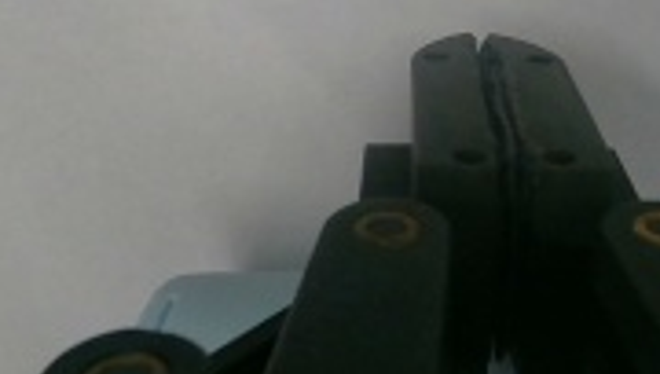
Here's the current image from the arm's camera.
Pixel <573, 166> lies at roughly 8 cm from the camera.
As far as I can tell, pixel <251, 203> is 13 cm from the camera.
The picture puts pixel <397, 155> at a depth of 9 cm.
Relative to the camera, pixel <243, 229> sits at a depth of 13 cm.
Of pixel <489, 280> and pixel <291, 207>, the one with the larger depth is pixel <291, 207>.
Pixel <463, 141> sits 8 cm from the camera.
